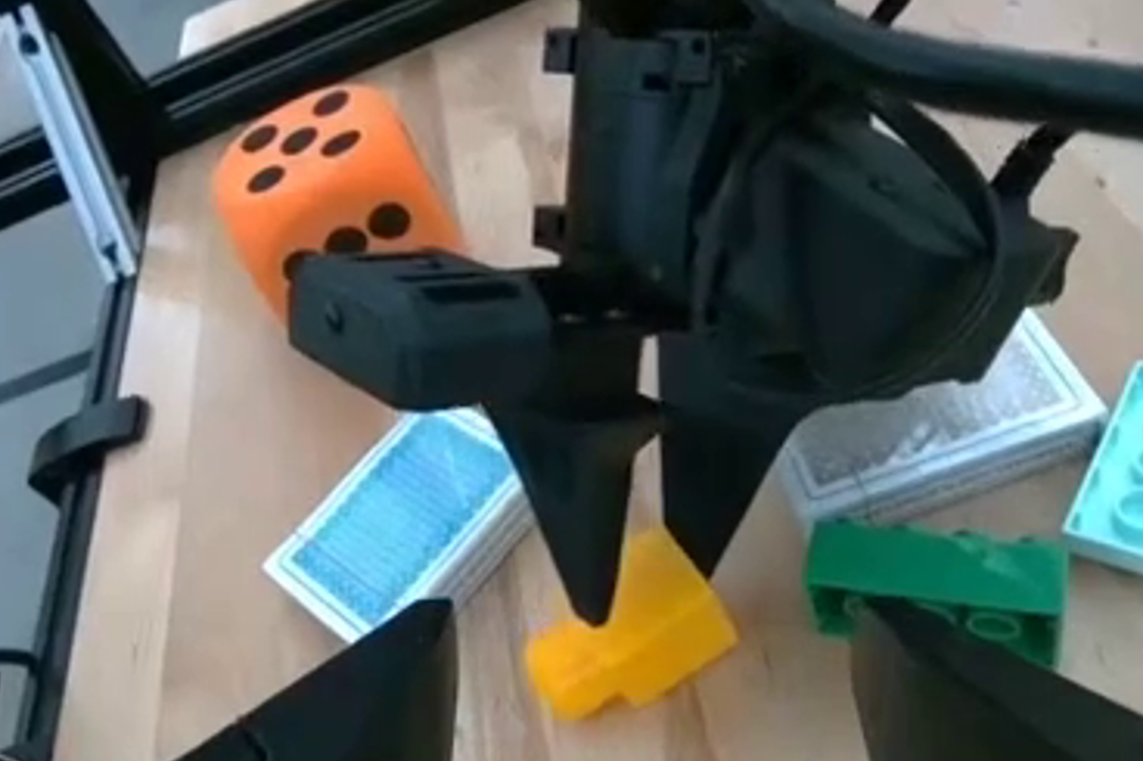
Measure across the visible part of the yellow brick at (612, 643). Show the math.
Actual size ≈ 5.8 cm
Endpoints: (541, 697), (702, 576)
Apparent size = √((702 - 541)² + (697 - 576)²) = 201 px
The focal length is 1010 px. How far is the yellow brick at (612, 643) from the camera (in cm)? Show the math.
Distance = focal length · actual size / apparent size = 1010 · 5.8 / 201 = 29.1 cm
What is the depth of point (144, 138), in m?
0.599
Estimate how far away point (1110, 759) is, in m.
0.068
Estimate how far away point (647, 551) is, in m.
0.290
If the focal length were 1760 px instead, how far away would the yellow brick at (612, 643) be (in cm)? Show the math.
Distance = focal length · actual size / apparent size = 1760 · 5.8 / 201 = 50.8 cm
